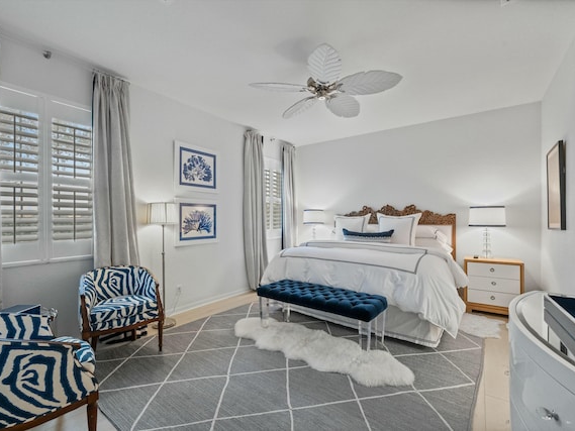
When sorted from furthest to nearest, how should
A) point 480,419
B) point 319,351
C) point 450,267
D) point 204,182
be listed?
point 204,182 > point 450,267 > point 319,351 > point 480,419

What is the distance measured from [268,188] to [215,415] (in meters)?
4.04

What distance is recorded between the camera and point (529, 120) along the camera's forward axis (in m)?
3.93

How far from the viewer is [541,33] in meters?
2.38

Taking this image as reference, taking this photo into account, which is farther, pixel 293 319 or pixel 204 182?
pixel 204 182

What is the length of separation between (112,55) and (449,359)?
13.4ft

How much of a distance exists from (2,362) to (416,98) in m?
4.33

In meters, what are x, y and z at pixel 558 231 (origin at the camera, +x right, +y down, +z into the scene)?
(2.74, 0.17, 2.97)

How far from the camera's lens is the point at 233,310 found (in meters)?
3.73

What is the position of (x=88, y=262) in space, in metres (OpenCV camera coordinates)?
(-2.02, 0.48, 2.78)

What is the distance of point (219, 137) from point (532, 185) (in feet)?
14.5

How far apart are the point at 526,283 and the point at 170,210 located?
4.76 metres

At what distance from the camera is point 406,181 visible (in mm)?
4848

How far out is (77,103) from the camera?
271 centimetres

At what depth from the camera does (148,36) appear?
232 cm

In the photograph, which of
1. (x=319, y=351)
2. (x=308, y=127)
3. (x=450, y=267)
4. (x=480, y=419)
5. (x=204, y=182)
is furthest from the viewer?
(x=308, y=127)

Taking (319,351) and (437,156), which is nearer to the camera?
(319,351)

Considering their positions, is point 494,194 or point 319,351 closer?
point 319,351

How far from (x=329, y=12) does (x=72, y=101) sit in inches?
98.8

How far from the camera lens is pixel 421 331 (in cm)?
273

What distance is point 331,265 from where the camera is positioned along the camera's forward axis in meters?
3.18

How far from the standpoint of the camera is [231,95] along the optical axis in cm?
346

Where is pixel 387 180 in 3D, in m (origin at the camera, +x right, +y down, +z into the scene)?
(1.75, -0.62, 5.04)
